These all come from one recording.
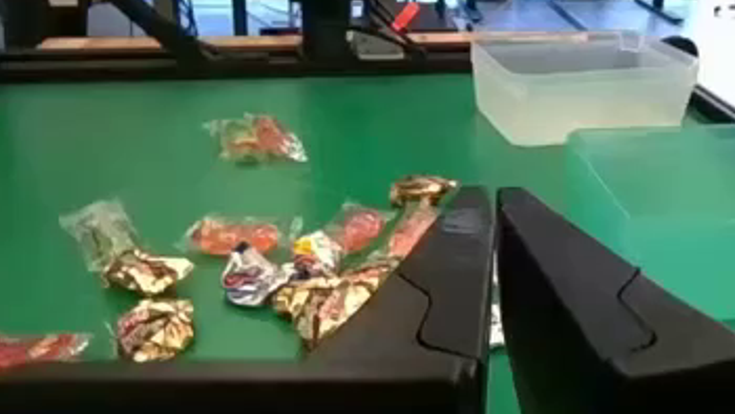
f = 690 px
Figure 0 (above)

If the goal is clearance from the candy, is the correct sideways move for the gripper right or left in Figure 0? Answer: right
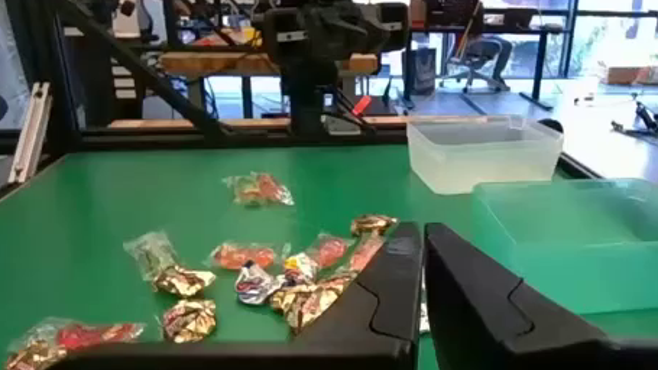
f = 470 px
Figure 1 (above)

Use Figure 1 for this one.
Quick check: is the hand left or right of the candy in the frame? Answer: right
